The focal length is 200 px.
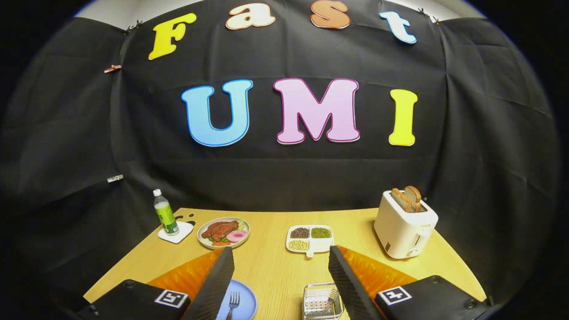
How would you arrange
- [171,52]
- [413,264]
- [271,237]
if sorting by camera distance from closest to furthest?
1. [413,264]
2. [271,237]
3. [171,52]

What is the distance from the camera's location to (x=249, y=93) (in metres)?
0.790

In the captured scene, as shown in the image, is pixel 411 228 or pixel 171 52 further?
pixel 171 52

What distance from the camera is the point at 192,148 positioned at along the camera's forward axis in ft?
2.762

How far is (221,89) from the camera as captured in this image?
30.88 inches

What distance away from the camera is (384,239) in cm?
51.1

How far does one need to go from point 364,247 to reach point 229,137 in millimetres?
728

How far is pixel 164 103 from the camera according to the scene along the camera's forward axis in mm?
794

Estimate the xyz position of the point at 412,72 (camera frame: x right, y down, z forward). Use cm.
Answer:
(65.2, -53.2, 75.2)

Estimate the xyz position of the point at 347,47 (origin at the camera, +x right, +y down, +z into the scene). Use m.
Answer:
(0.290, -0.612, 0.737)

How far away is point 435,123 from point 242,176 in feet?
3.481

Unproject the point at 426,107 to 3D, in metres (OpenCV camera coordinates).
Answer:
(0.741, -0.333, 0.790)

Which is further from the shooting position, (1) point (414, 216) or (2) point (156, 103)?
(2) point (156, 103)

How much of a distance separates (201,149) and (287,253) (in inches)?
24.82

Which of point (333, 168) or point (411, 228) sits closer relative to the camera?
point (411, 228)

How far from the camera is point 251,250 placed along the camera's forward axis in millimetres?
575

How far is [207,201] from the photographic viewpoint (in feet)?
2.961

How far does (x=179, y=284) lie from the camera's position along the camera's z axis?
0.241ft

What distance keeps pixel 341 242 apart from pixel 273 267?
24.8cm

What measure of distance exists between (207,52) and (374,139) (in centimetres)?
91.2

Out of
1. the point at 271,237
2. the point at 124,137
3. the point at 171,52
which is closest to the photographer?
the point at 271,237

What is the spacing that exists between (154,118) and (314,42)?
86.9 centimetres

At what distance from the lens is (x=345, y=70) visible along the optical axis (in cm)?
76.2
